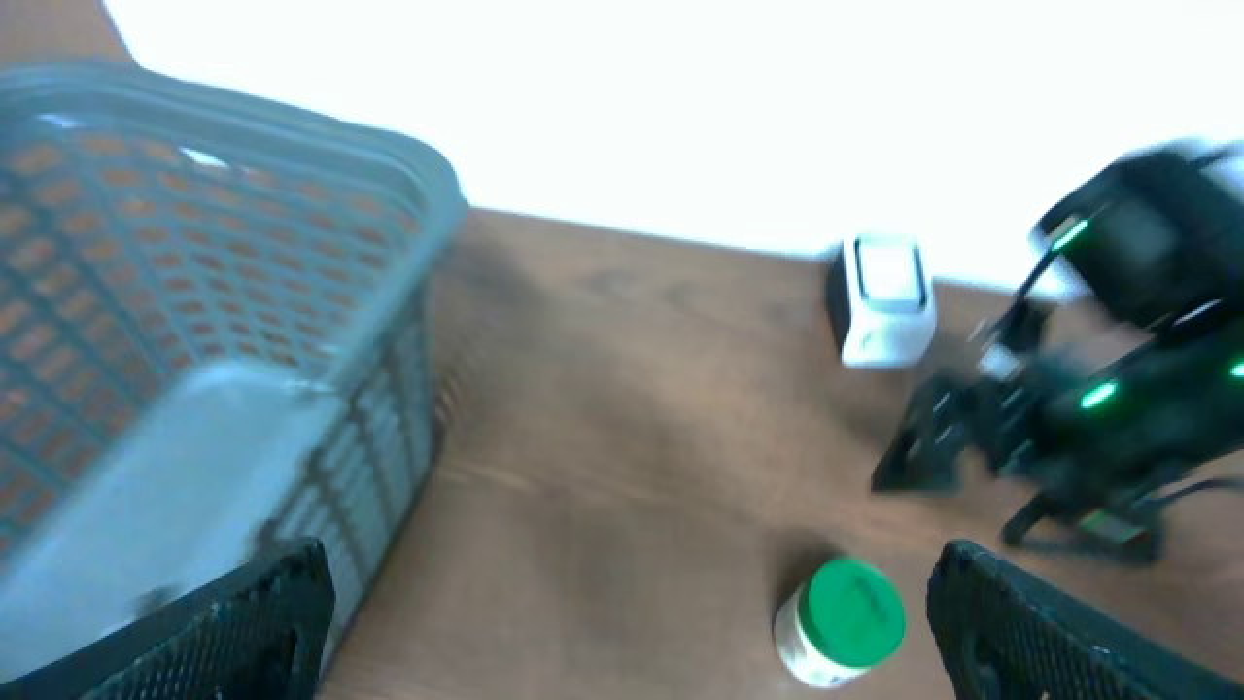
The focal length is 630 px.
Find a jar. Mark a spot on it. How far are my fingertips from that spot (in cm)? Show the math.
Where the fingertips would meet: at (620, 574), depth ≈ 9.5 cm
Jar: at (844, 621), depth ≈ 41.0 cm
Forward = object depth - fingertip depth = 41.0 - 9.5 = 31.5 cm
Right of the fingertips ≈ 14.3 cm
Down from the fingertips ≈ 14.3 cm
Straight-line distance = √(forward² + right² + down²) = √(31.5² + 14.3² + 14.3²) = 37.4 cm
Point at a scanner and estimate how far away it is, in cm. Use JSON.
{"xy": [885, 302], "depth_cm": 62.4}
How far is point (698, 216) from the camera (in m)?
0.732
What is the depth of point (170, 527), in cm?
47.2
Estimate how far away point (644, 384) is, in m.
0.616
